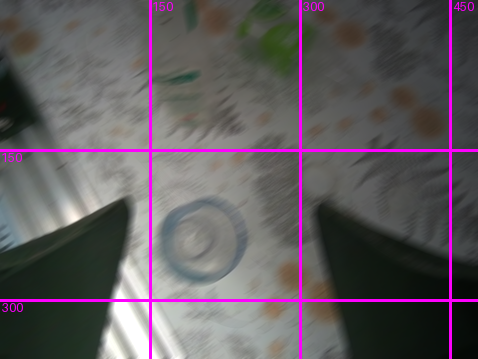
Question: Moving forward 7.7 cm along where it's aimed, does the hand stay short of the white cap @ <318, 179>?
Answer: yep

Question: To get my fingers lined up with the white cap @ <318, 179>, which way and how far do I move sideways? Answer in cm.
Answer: right by 10.5 cm

